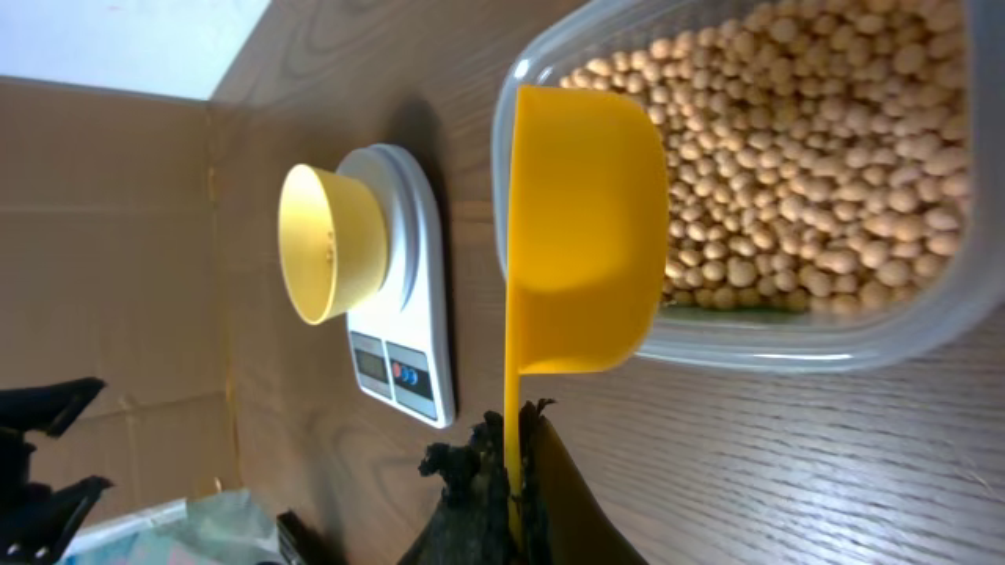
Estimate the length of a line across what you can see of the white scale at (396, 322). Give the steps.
True span ≈ 21.8 cm
Edge pixels: (384, 144), (404, 412)
Span in the image = √((404 - 384)² + (412 - 144)²) = 269 px
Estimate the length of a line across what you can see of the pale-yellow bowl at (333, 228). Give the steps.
True span ≈ 10.1 cm
Edge pixels: (332, 173), (332, 316)
Span in the image = 316 - 173 = 143 px
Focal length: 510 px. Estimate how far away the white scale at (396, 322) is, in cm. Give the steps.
Depth = focal length × true span / span in the image = 510 × 21.8 / 269 = 41.3 cm
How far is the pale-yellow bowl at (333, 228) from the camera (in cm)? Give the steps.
Depth = focal length × true span / span in the image = 510 × 10.1 / 143 = 36.0 cm
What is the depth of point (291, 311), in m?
0.70
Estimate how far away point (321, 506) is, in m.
0.67
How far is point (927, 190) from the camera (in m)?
0.12
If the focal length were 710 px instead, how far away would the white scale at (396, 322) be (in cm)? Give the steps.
Depth = focal length × true span / span in the image = 710 × 21.8 / 269 = 57.5 cm
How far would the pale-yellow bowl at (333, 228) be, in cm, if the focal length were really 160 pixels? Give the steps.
Depth = focal length × true span / span in the image = 160 × 10.1 / 143 = 11.3 cm
